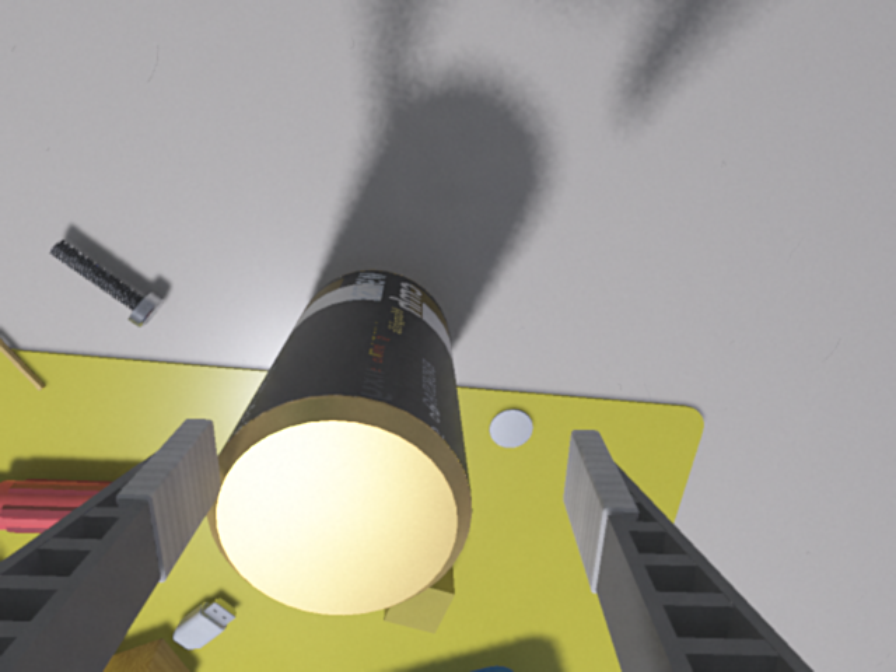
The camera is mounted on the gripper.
- The plug left of the gripper?
A) Yes
B) No
- A
- Sideways adjustment for the point at (573, 650)?
A) left by 0.085 meters
B) right by 0.085 meters
- B
- Along the approach direction, how far is the driver bit at pixel (21, 366) past the fingertips?
A) 0.116 meters
B) 0.053 meters
C) 0.256 meters
D) 0.024 meters
- A
- For the fingertips to meet the bolt, what sideways, vertical and forward/back shift is required?
A) left by 0.124 meters, then up by 0.012 meters, then forward by 0.112 meters
B) right by 0.124 meters, then up by 0.012 meters, then forward by 0.112 meters
- A
- The cube at pixel (424, 606): lateral and vertical shift needed to align the TCP?
A) right by 0.001 meters, then up by 0.147 meters
B) right by 0.001 meters, then down by 0.147 meters
- B
- In the direction the gripper is pointing, how far off is the cube at pixel (424, 606)?
A) 0.103 meters
B) 0.054 meters
- A
